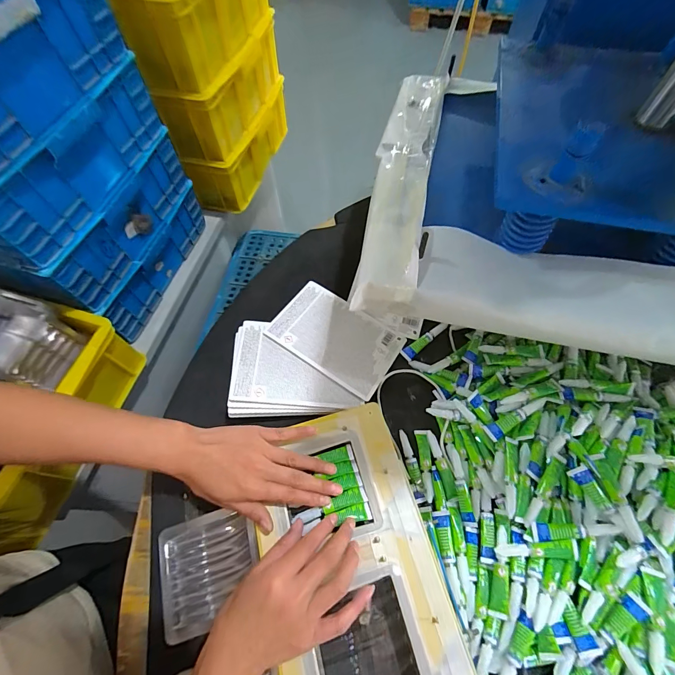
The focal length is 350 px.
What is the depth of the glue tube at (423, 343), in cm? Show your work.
Opposite edges: (404, 359), (442, 323)
Actual span ≈ 7.3 cm
Span in the image = sqrt((442 - 404)^2 + (359 - 323)^2) = 52 px
Distance from the camera = focal length * actual span / span in the image = 350 * 7.3 / 52 = 49.1 cm
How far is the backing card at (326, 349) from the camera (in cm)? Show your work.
Opposite edges: (284, 307), (387, 371)
Actual span ≈ 16.8 cm
Span in the image = sqrt((387 - 284)^2 + (371 - 307)^2) = 121 px
Distance from the camera = focal length * actual span / span in the image = 350 * 16.8 / 121 = 48.6 cm
